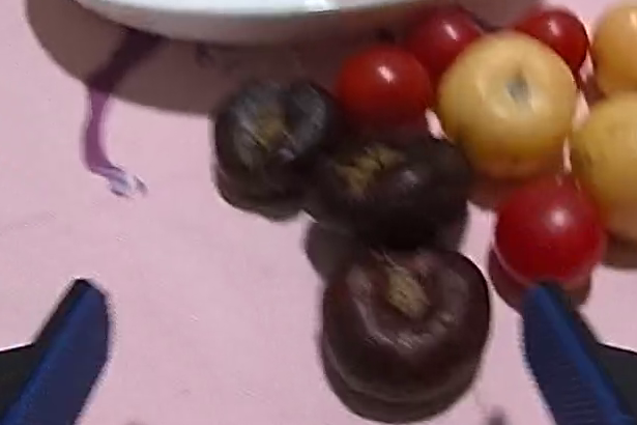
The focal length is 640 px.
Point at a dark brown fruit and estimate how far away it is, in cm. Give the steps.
Position in the image: (406, 319)
Endpoints: (322, 331), (488, 331)
Size in the image = 488 - 322 = 166 px
Actual size ≈ 3.9 cm
Depth = focal length × actual size / size in the image = 640 × 3.9 / 166 = 15.0 cm
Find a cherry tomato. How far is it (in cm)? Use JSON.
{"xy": [550, 230], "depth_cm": 15.0}
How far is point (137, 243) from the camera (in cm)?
18.4
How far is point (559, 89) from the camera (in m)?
0.179
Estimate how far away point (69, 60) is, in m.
0.248
